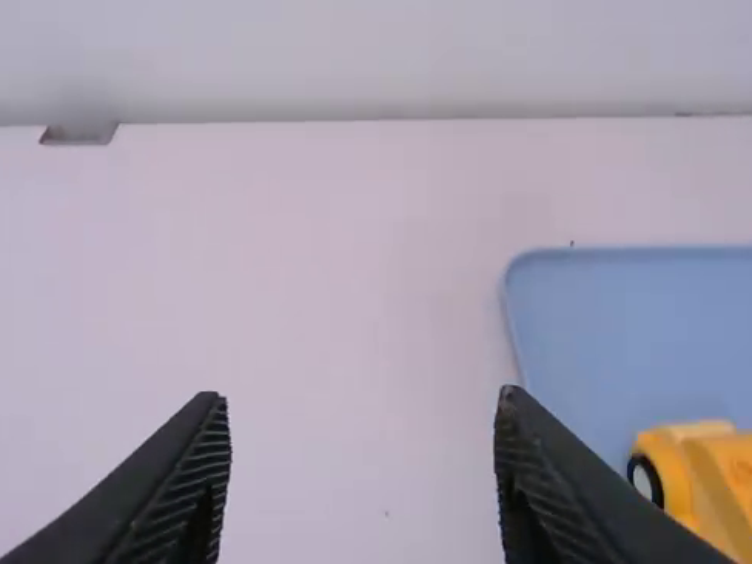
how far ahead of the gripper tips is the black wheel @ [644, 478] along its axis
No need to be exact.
Still 138 mm.
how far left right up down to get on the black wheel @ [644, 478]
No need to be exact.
I'd say 142 mm right and 182 mm down.
